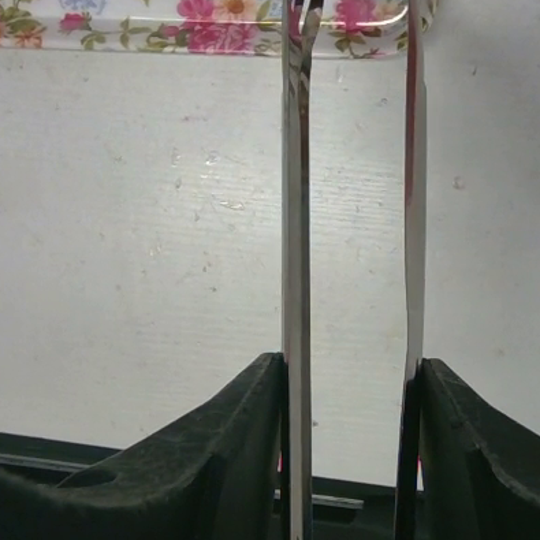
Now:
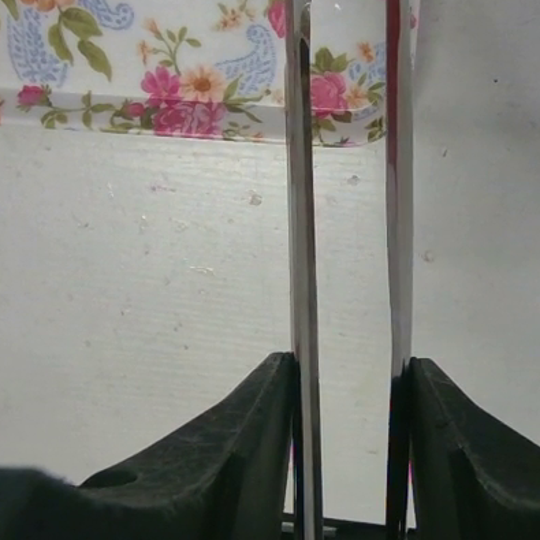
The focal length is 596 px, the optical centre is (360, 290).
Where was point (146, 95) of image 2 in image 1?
[182, 18]
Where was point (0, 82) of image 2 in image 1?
[44, 11]
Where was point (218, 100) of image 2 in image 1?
[250, 21]
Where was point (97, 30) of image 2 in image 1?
out of view
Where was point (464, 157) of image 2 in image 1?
[493, 75]
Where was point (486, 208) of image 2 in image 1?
[516, 129]
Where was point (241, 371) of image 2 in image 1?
[268, 315]
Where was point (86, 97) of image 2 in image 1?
[125, 23]
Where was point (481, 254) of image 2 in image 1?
[513, 180]
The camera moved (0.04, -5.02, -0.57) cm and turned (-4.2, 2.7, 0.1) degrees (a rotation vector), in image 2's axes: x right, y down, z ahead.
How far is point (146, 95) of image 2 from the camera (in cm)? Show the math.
Same point in image 1: (182, 18)
Lens distortion: small
Without the rotation = (182, 18) rotated by (4.2, -2.7, -0.1) degrees = (143, -41)
Disparity in y = -41 - 95 = -136 px
Pixels from centre = -41 - 290 = -331 px
Depth = (focal length * move down - pixels from centre * move ahead) / disparity = (596 * (-5.02) - (-331) * (-0.57)) / (-136) = (-2991.92 - 188.67) / (-136) = -3180.59 / (-136) = 23.4 cm
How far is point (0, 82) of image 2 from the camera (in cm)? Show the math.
Same point in image 1: (44, 11)
Lens distortion: small
Without the rotation = (44, 11) rotated by (4.2, -2.7, -0.1) degrees = (-7, -52)
Disparity in y = -52 - 82 = -134 px
Pixels from centre = -52 - 290 = -342 px
Depth = (focal length * move down - pixels from centre * move ahead) / disparity = (596 * (-5.02) - (-342) * (-0.57)) / (-134) = (-2991.92 - 194.94) / (-134) = -3186.86 / (-134) = 23.8 cm
